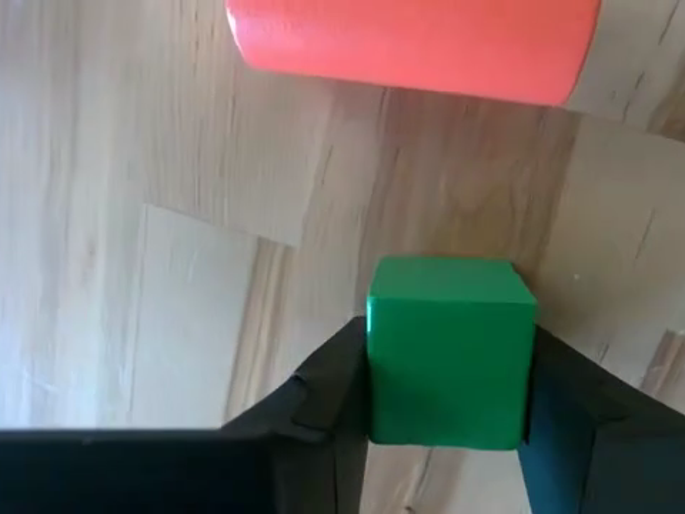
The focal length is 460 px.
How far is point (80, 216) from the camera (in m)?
0.12
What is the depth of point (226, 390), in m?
0.13
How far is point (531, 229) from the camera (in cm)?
10.5
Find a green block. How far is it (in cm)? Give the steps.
Position in the image: (451, 306)
Edges: (368, 349), (529, 355)
Apparent size = √((529 − 368)² + (355 − 349)²) = 161 px
Actual size ≈ 2.9 cm
Distance = focal length × actual size / apparent size = 460 × 2.9 / 161 = 8.3 cm
